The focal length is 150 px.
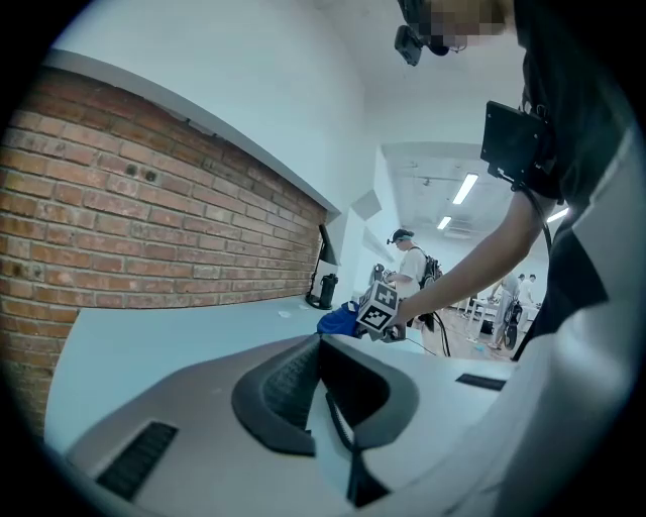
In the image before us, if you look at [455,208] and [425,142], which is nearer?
[425,142]

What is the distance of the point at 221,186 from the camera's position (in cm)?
51.1

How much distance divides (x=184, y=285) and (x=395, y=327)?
0.707 m

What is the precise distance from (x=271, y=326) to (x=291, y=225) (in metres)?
0.575

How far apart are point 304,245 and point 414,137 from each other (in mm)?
1357

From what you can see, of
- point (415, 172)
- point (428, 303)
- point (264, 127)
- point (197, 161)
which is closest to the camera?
point (428, 303)

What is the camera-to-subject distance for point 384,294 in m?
0.307

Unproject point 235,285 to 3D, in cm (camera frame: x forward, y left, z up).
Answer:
(63.9, 40.3, -13.1)

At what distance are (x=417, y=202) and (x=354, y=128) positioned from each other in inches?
153.95

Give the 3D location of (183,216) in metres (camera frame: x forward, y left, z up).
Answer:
(0.414, 0.491, 0.142)

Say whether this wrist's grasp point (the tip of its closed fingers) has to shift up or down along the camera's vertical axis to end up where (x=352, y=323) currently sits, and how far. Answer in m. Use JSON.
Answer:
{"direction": "down", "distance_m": 0.117}

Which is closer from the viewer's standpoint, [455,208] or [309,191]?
[309,191]

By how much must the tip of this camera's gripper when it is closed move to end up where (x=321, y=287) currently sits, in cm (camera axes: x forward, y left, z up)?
(85.6, 2.0, -14.3)

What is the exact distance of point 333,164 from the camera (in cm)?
89.9

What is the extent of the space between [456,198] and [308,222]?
14.305 ft

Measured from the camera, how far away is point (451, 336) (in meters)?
2.715

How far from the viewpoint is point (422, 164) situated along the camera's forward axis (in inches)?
98.89

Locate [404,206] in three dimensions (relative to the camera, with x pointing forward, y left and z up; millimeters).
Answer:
(4436, -2601, 1624)

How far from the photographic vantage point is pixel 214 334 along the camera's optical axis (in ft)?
1.272

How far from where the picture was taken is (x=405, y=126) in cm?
106.4

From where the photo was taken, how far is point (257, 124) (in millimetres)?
435

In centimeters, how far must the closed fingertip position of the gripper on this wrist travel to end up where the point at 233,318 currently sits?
57.5

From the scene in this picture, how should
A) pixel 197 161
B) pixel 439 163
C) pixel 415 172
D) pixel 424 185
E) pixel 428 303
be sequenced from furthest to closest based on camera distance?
pixel 424 185, pixel 415 172, pixel 439 163, pixel 197 161, pixel 428 303

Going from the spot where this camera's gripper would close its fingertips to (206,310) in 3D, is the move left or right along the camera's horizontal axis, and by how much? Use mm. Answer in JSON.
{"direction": "left", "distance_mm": 472}

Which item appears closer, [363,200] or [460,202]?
[363,200]

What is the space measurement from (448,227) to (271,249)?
637.1cm

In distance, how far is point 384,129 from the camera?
1.152m
